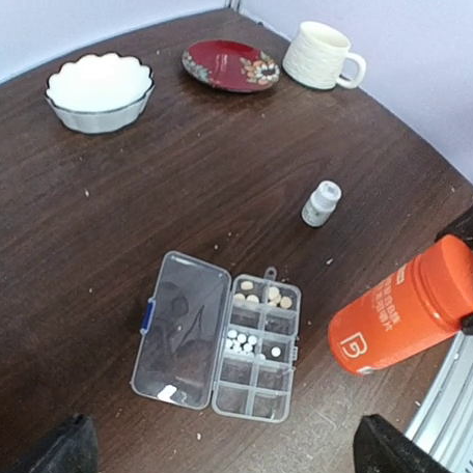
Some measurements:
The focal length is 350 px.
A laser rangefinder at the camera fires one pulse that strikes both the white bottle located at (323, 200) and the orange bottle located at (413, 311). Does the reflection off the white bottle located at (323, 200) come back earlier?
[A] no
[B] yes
A
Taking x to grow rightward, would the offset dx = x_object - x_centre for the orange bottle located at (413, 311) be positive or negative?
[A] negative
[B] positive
B
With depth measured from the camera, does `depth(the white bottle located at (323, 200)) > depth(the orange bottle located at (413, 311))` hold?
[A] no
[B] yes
B
